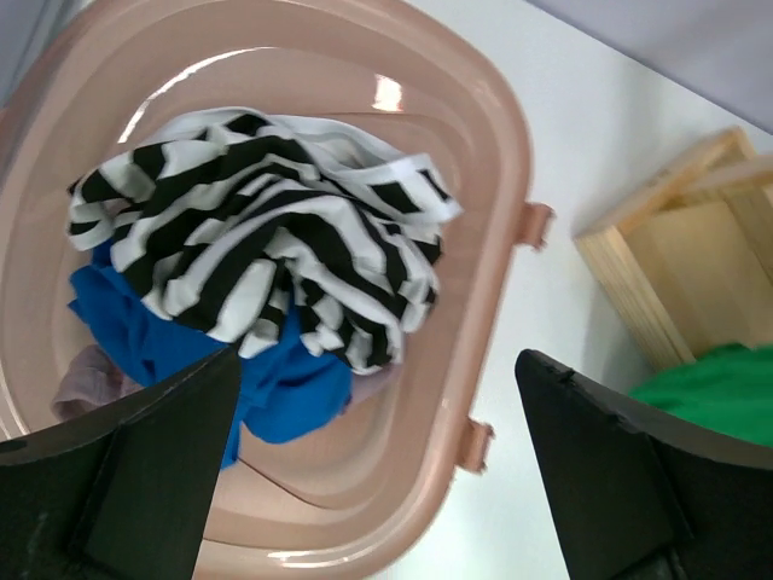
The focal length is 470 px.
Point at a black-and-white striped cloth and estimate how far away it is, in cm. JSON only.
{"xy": [254, 210], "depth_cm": 26.7}
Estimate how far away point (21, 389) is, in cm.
28.7
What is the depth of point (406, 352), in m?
0.43
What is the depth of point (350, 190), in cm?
32.9
